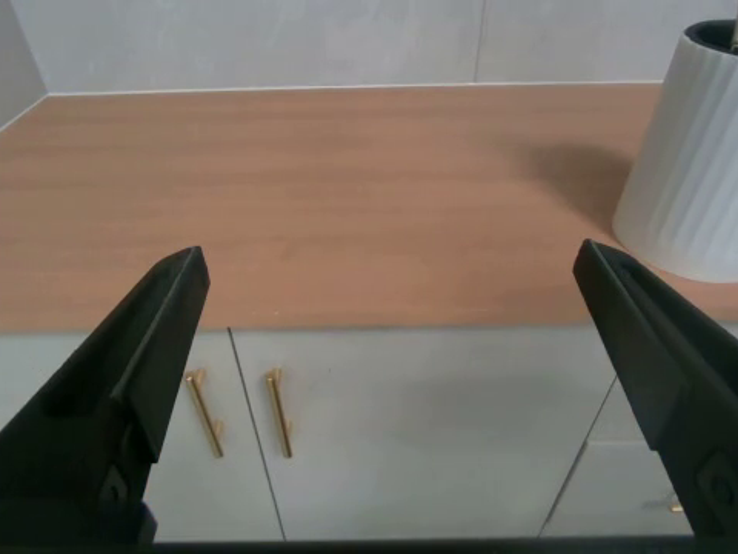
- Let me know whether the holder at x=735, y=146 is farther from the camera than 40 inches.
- no
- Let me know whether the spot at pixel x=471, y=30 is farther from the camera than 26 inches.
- yes
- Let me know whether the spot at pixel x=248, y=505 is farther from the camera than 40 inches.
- no
